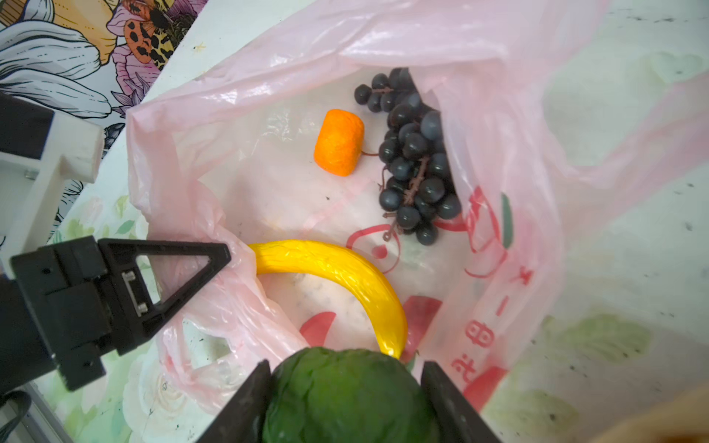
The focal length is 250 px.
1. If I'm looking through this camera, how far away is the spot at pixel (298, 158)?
The scene depth at the spot at pixel (298, 158) is 273 millimetres.
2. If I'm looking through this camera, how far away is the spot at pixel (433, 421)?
The scene depth at the spot at pixel (433, 421) is 77 millimetres.
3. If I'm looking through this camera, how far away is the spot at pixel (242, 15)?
The scene depth at the spot at pixel (242, 15) is 373 millimetres.
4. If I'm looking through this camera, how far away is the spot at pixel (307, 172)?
The scene depth at the spot at pixel (307, 172) is 266 millimetres.
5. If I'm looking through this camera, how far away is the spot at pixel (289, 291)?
The scene depth at the spot at pixel (289, 291) is 236 millimetres.
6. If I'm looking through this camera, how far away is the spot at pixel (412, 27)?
The scene depth at the spot at pixel (412, 27) is 110 millimetres.
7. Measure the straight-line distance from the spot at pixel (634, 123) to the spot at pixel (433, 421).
Taking depth into account, the spot at pixel (634, 123) and the spot at pixel (433, 421) are 277 millimetres apart.
